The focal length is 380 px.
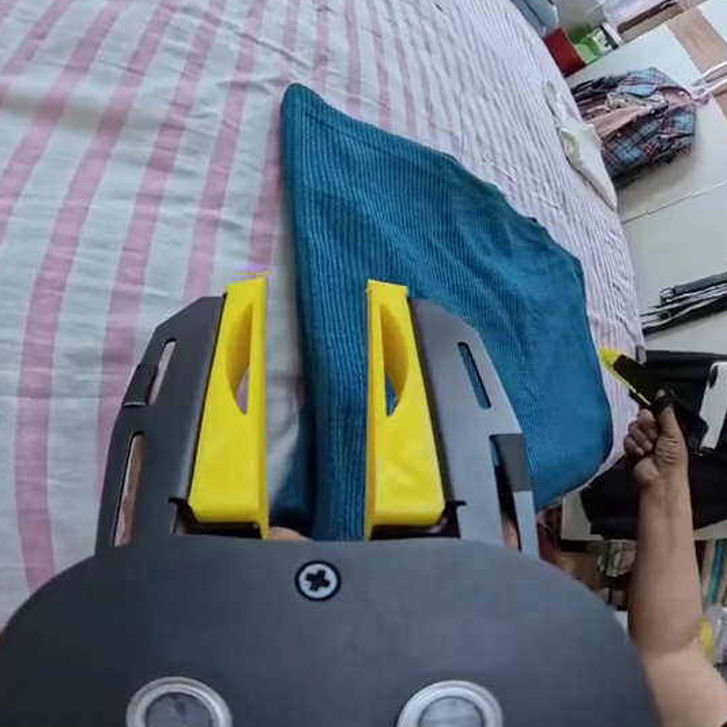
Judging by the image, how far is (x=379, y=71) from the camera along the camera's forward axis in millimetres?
453

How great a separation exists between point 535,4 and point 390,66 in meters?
2.084

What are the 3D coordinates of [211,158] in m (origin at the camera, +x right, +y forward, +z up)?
(-0.127, 0.274, 0.171)

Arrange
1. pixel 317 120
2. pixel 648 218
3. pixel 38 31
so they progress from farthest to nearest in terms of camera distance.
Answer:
1. pixel 648 218
2. pixel 317 120
3. pixel 38 31

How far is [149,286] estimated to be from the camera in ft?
0.765

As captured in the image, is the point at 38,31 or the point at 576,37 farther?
the point at 576,37

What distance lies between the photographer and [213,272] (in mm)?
268

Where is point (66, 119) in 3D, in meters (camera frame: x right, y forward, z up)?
(-0.221, 0.188, 0.174)

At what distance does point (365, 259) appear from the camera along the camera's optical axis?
0.351 meters

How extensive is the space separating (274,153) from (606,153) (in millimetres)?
2614

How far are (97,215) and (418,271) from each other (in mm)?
319

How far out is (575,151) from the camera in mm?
1105

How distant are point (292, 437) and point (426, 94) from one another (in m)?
0.569

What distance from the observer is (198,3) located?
26.4 centimetres

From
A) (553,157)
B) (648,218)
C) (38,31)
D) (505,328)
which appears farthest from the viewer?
(648,218)

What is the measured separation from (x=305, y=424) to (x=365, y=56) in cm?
51.1

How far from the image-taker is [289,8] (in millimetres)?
359

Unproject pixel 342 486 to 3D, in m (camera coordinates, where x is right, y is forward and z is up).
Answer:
(-0.014, 0.282, -0.092)

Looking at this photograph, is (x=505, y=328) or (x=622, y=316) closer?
(x=505, y=328)

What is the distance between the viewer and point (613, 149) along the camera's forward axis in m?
1.957

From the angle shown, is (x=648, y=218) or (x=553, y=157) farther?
(x=648, y=218)

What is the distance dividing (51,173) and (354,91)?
385 mm

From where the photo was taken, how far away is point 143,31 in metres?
0.225
